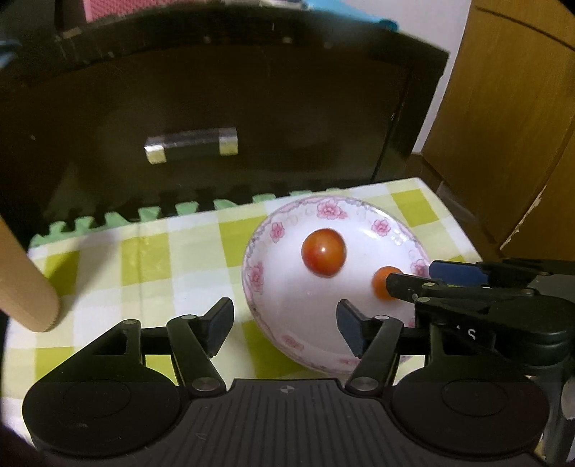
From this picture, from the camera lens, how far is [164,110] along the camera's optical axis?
0.208m

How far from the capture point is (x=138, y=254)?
0.248m

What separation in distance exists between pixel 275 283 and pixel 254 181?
4.97 inches

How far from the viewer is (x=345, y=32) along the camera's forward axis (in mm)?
184

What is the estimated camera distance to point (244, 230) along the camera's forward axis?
0.283m

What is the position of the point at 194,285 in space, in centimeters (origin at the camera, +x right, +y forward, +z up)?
(-8.5, 23.9, -4.0)

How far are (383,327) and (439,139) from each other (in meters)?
0.871

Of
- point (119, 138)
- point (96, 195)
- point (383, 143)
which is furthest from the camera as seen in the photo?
point (383, 143)

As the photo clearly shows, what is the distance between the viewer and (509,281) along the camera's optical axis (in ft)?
0.441

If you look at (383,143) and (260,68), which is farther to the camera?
(383,143)

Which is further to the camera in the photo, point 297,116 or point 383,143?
point 383,143

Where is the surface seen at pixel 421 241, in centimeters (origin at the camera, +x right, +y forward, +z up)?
(16.6, 30.0, 0.2)

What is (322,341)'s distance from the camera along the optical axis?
0.699ft

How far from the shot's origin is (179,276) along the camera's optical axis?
24.2 cm

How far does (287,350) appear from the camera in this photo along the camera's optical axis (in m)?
0.183

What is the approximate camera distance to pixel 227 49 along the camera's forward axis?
0.180m

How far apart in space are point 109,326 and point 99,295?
0.036 meters

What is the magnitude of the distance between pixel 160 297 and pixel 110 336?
0.160 meters

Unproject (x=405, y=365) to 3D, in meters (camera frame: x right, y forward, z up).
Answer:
(0.109, 0.210, -0.112)

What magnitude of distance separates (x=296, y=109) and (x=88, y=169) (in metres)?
0.229

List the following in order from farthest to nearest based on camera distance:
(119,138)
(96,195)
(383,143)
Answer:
(383,143), (96,195), (119,138)

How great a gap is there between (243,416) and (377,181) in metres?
0.349
